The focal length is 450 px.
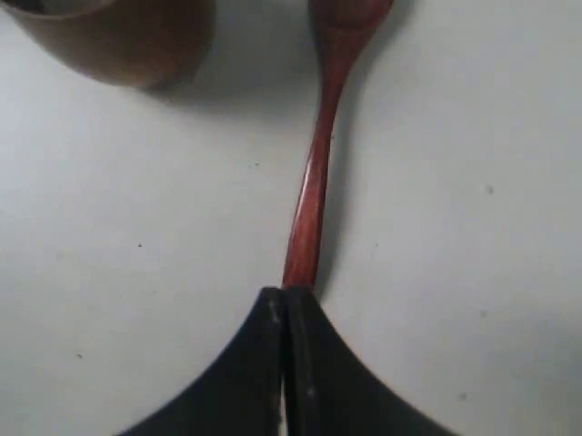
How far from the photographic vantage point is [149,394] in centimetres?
20.5

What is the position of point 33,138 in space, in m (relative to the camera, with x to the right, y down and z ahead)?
(-0.122, -0.029, 0.215)

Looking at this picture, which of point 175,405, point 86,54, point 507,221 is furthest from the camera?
point 507,221

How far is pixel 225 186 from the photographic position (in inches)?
8.25

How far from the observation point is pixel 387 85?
0.694 feet

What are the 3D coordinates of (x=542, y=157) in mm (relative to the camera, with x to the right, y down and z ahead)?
(115, -19, 206)

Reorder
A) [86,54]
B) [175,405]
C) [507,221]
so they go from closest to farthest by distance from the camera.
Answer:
[175,405], [86,54], [507,221]

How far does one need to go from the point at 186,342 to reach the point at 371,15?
17.2 centimetres

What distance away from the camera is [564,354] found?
7.80 inches

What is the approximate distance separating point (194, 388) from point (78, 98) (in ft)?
0.608

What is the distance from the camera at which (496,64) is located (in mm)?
211

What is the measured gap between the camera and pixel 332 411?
0.065m

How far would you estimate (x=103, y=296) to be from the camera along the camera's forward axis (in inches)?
8.19

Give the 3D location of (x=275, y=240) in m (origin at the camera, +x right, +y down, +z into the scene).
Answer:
(-0.007, 0.019, 0.207)

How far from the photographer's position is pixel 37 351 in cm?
20.8

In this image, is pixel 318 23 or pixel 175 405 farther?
pixel 318 23

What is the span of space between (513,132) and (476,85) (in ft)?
0.089

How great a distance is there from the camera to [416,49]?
213mm

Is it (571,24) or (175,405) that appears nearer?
(175,405)

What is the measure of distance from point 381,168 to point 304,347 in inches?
5.34

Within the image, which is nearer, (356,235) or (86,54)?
(86,54)

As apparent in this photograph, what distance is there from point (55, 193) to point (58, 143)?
24mm
